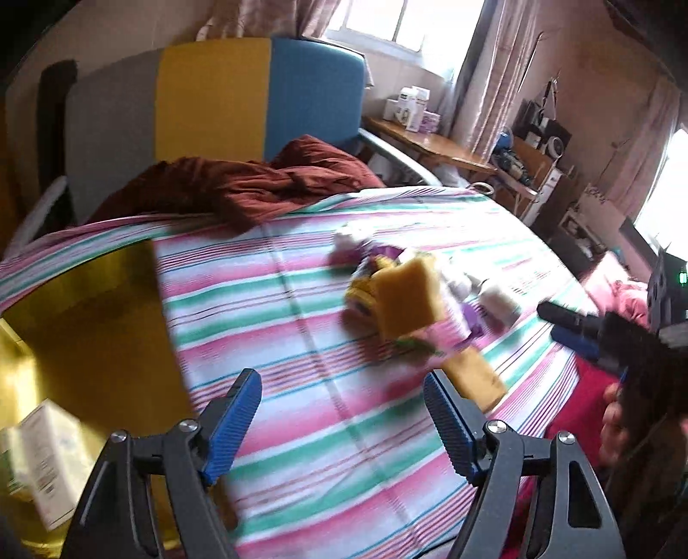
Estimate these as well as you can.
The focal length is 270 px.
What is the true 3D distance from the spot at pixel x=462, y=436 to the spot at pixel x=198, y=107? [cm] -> ~95.9cm.
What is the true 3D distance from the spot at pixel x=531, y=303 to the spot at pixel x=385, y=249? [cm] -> ~31.1cm.
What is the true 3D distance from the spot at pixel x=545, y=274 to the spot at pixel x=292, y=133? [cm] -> ~89.3cm.
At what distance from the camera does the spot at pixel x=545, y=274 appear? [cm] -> ~49.7cm.
